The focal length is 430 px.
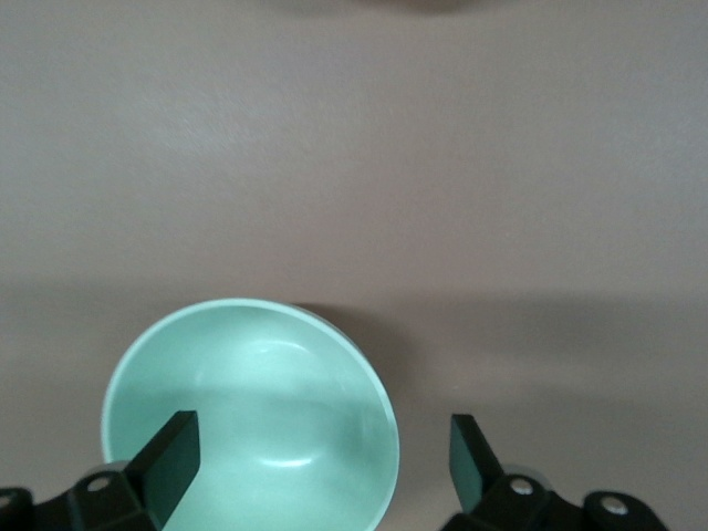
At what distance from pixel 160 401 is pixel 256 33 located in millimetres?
197

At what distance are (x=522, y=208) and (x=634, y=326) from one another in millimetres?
86

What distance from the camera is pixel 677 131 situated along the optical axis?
210 mm

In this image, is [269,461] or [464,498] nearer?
[464,498]

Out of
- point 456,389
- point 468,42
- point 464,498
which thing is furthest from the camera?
point 456,389

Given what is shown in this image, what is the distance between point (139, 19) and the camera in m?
0.23

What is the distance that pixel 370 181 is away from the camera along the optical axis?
0.23m

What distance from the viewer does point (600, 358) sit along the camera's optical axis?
8.90 inches

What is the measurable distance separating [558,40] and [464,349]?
0.16m

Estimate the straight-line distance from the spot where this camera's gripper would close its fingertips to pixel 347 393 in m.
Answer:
0.07

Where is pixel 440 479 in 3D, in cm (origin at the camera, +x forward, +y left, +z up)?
(24.1, -4.8, -12.0)

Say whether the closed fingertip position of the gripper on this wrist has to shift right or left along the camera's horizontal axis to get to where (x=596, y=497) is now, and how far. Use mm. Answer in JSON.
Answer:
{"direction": "right", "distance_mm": 67}

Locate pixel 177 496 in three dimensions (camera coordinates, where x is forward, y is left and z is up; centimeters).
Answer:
(13.2, 5.6, -7.1)

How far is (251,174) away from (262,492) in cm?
17.5

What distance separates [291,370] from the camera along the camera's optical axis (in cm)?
23.6

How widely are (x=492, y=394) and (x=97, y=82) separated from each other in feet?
0.90

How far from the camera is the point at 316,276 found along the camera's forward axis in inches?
9.18

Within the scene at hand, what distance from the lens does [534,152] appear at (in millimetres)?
217

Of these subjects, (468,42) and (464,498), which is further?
(468,42)

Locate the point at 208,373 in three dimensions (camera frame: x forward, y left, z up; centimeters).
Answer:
(23.3, 8.1, -5.8)

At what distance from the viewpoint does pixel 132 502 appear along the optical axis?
98 millimetres

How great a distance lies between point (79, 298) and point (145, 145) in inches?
3.83

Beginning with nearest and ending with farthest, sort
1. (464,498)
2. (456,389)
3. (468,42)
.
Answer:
1. (464,498)
2. (468,42)
3. (456,389)

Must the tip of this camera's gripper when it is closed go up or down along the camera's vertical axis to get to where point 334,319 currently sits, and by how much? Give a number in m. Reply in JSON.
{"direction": "up", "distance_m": 0.031}

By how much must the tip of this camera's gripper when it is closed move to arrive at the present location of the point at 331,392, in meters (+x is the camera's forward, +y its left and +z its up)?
(0.071, 0.003, -0.009)

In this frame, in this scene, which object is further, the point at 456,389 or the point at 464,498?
the point at 456,389

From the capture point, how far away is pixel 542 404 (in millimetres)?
231
